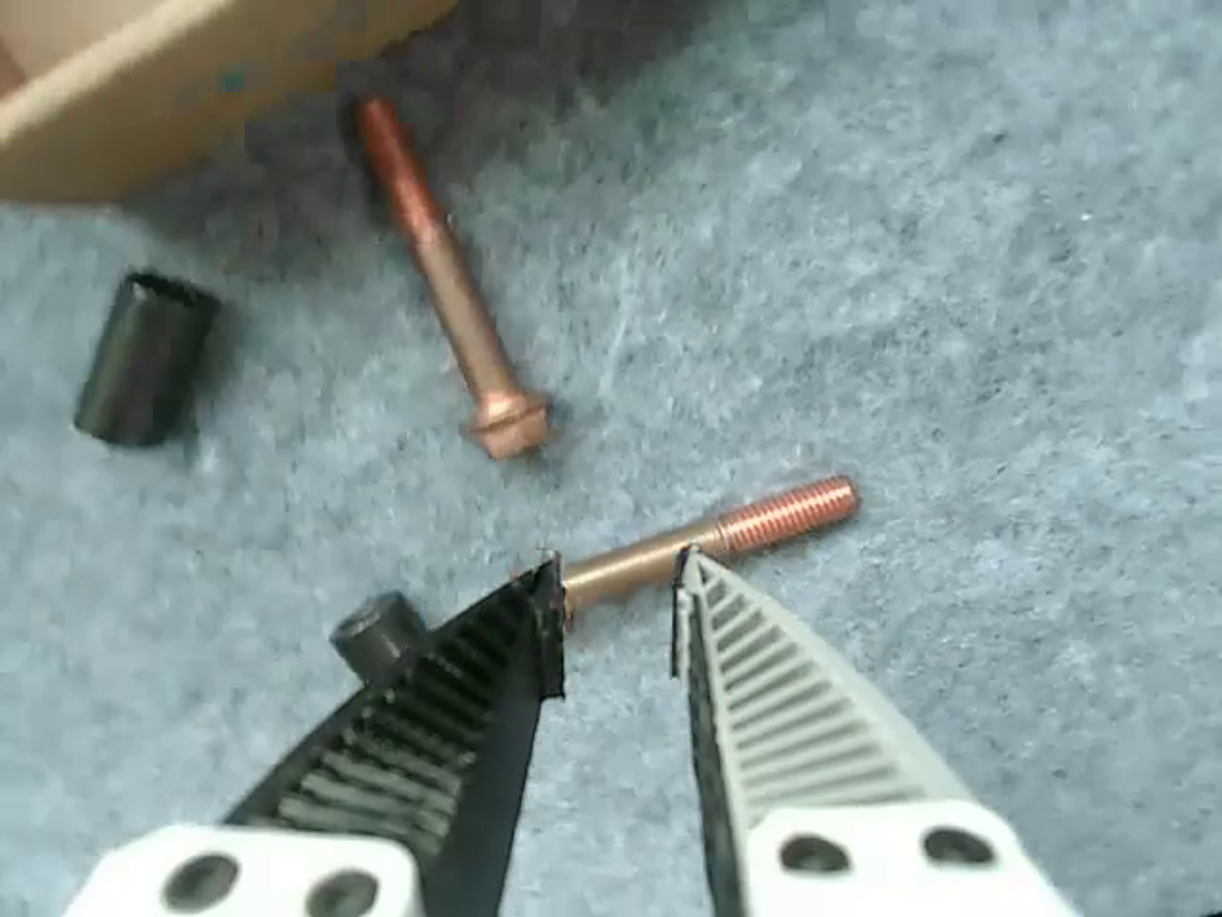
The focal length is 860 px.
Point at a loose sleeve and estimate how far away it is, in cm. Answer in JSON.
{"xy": [144, 358], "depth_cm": 16.9}
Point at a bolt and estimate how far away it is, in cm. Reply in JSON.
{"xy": [745, 522], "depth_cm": 18.1}
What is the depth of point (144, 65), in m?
0.123
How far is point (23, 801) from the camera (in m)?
0.211
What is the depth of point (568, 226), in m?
0.174
